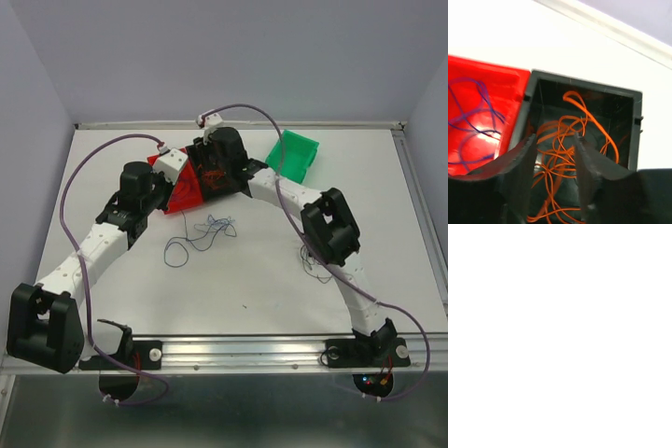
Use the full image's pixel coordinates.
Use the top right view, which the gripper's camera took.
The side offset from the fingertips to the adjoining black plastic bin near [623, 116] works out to 0.074 m right.
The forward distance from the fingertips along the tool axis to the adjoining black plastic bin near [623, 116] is 0.045 m.
